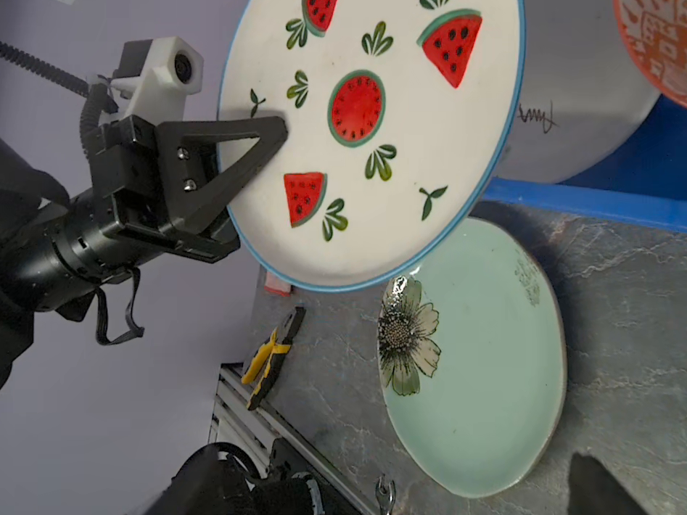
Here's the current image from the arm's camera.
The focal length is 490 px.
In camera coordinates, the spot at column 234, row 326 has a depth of 83.9 centimeters.
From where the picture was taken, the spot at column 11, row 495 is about 73.5 centimeters away.
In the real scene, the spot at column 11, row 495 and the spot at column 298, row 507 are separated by 44.3 centimeters, point to point.
